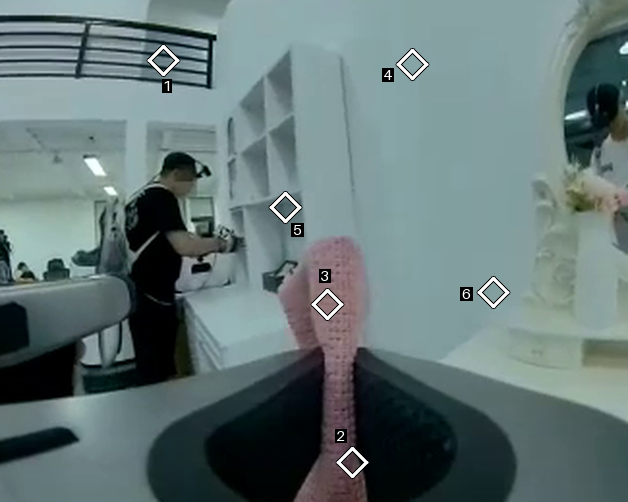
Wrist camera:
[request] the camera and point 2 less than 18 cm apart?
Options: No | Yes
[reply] Yes
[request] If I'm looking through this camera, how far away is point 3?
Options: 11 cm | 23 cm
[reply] 11 cm
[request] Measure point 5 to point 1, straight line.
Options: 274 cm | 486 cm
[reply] 274 cm
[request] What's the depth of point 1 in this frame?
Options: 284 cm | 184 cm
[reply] 284 cm
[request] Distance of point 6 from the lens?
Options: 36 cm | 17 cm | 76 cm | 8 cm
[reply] 76 cm
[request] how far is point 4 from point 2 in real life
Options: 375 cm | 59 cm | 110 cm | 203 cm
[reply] 110 cm
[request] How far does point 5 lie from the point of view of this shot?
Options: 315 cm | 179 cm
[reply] 179 cm
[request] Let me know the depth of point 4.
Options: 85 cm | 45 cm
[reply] 85 cm
